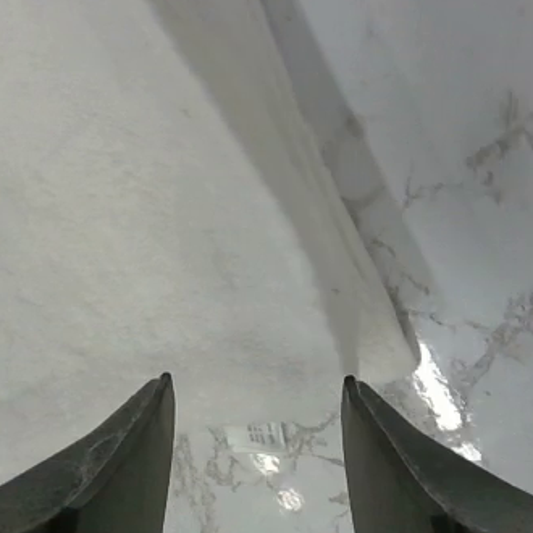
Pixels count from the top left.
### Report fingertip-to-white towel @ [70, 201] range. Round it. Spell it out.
thirteen centimetres

